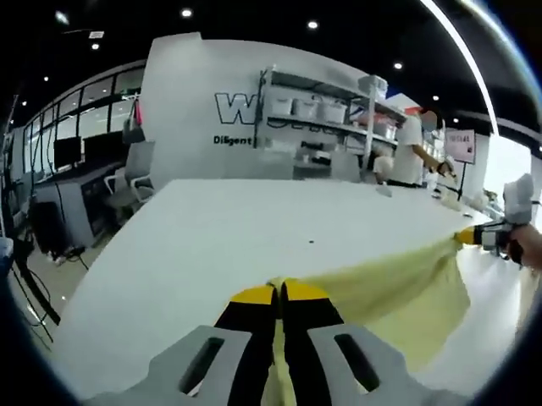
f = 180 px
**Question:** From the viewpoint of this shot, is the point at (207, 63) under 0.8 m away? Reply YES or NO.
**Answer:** NO

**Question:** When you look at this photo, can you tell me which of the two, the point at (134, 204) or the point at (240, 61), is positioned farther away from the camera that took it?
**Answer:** point at (240, 61)

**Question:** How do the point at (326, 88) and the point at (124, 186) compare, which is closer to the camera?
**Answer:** point at (124, 186)

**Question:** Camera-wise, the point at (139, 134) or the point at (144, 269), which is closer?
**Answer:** point at (144, 269)

